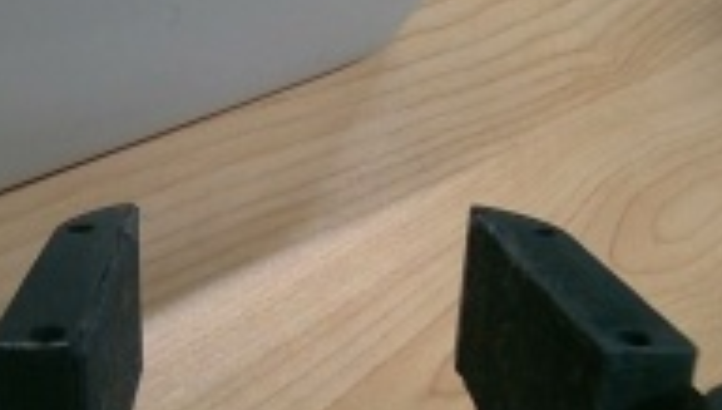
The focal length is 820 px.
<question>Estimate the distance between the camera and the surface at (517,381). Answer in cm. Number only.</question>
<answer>9.2</answer>
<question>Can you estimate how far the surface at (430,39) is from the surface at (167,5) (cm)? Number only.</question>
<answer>12.9</answer>
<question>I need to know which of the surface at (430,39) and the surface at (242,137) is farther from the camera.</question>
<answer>surface at (430,39)</answer>
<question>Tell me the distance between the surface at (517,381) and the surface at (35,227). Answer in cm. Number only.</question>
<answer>12.0</answer>
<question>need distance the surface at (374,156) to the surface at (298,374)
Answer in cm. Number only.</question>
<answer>7.1</answer>
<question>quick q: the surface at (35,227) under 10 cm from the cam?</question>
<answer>No.</answer>
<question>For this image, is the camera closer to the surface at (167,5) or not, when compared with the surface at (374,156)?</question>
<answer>Yes.</answer>
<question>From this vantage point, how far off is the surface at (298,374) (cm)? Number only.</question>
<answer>17.9</answer>
